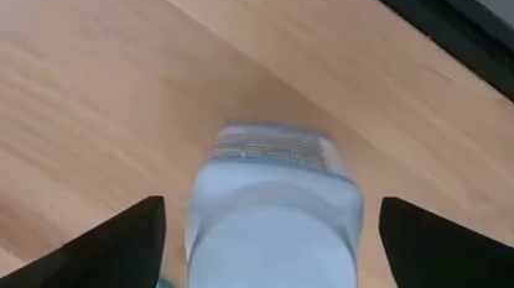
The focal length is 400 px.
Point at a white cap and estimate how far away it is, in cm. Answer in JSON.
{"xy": [271, 263], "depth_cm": 8.7}
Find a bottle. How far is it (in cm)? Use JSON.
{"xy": [278, 202], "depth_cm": 8.8}
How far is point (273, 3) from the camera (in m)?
0.152
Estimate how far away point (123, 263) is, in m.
0.073
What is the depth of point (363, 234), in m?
0.173
